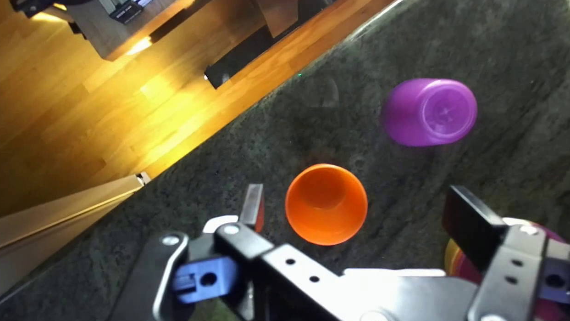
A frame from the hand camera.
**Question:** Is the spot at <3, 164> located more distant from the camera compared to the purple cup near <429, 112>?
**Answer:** yep

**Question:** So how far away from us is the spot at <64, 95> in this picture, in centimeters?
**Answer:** 138.2

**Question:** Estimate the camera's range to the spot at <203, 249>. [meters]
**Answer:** 0.114

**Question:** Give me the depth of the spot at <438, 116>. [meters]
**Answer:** 0.300

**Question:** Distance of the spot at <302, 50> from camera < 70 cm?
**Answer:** nope

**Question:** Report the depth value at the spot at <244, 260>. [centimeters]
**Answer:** 10.0

